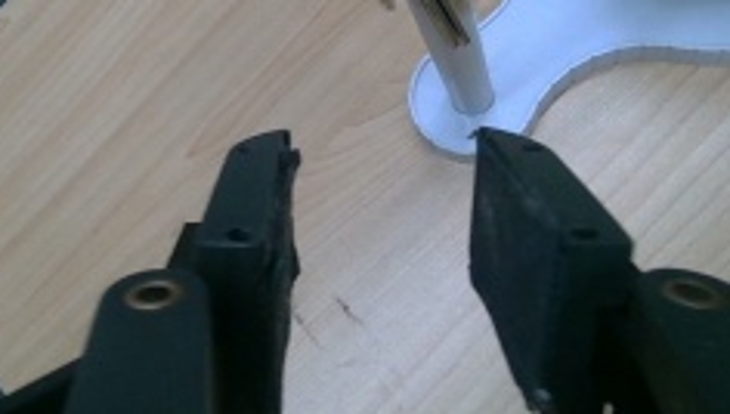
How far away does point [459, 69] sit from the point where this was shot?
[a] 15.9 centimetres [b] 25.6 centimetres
b
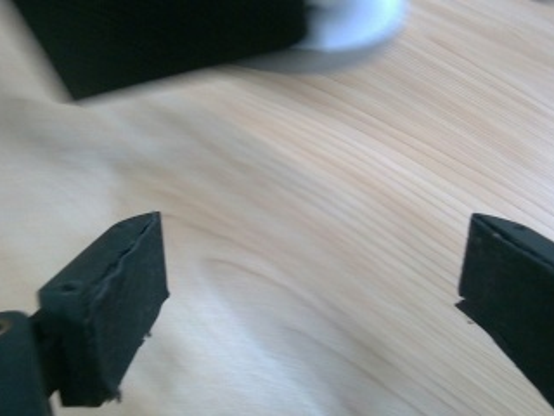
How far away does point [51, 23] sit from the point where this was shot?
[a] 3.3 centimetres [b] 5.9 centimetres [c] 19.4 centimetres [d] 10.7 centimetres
d
